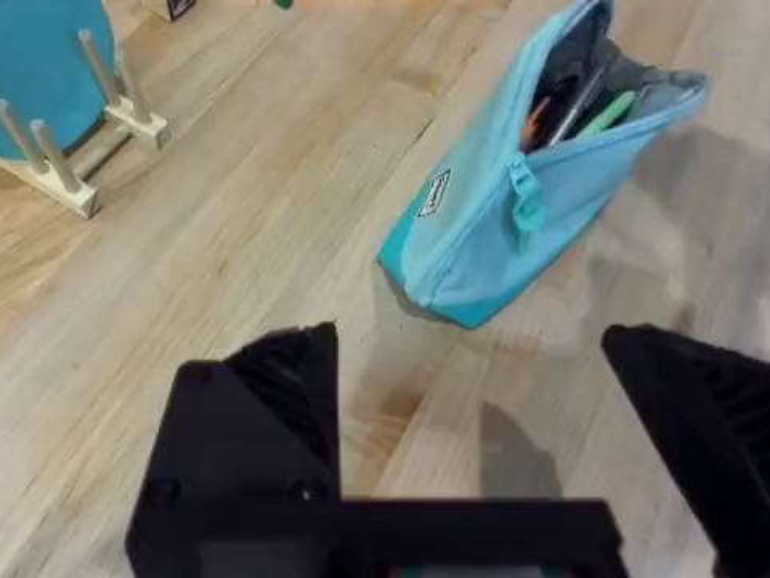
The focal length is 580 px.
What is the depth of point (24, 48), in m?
0.33
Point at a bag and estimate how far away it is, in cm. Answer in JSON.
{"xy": [507, 203], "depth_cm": 29.6}
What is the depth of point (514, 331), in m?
0.36
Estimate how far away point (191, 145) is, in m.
0.40
